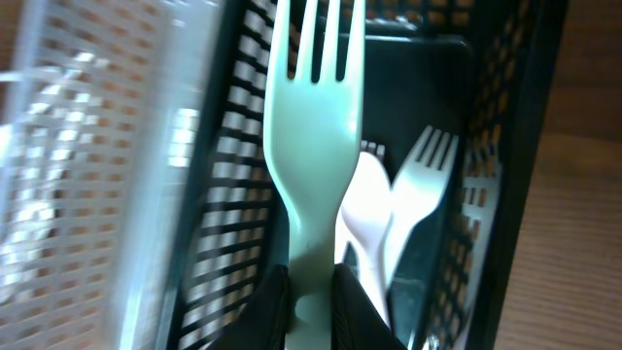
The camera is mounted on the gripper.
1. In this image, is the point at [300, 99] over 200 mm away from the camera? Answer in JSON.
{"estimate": false}
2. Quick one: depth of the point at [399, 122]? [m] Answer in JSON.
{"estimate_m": 0.180}
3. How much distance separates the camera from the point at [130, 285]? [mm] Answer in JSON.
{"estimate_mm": 246}
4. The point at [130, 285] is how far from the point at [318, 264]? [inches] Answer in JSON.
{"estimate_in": 8.7}
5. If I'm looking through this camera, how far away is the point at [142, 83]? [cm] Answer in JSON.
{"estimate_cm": 24.5}
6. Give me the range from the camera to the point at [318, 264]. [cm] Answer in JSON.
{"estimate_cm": 8.7}
